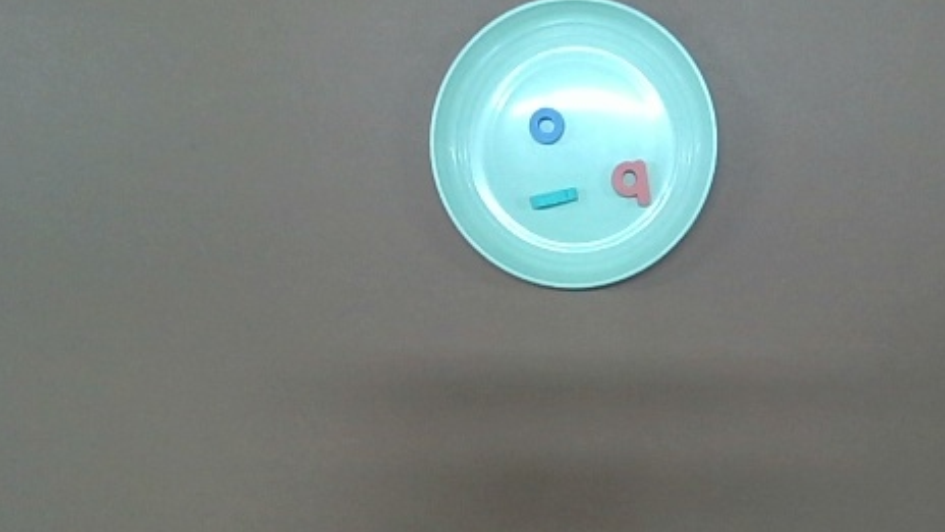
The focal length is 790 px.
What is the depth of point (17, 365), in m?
0.60
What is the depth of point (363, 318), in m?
0.59
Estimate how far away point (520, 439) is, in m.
0.60
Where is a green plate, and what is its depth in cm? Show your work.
Position in the image: (573, 92)
Opposite edges: (471, 244), (675, 40)
Span in pixels = √((675 - 471)² + (244 - 40)²) = 288 px
Real span ≈ 19.7 cm
Distance = focal length × real span / span in pixels = 790 × 19.7 / 288 = 54.0 cm
